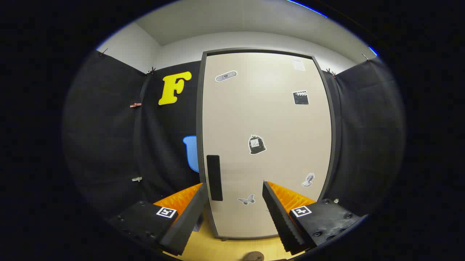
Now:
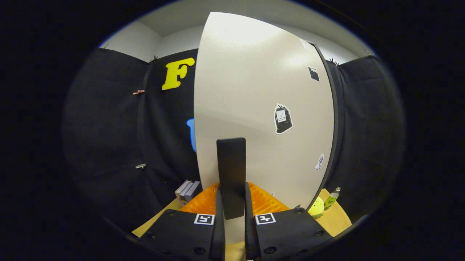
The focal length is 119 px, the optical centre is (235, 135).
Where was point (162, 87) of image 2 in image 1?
[159, 102]
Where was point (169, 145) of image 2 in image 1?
[165, 160]
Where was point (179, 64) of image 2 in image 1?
[176, 78]
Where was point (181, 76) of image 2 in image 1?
[178, 91]
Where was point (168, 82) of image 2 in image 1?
[165, 97]
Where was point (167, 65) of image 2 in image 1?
[164, 78]
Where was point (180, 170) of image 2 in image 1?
[176, 185]
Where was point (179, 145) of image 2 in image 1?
[175, 161]
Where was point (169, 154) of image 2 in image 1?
[165, 170]
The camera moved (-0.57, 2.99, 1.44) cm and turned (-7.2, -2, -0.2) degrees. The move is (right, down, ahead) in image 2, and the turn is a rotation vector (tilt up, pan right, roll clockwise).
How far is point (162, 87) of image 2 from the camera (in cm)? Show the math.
In image 1: (159, 102)
Lens distortion: too large to triangulate
Estimated depth ≈ 70.0 cm
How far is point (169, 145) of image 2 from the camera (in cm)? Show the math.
In image 1: (165, 160)
Lens distortion: too large to triangulate
Estimated depth ≈ 72.0 cm
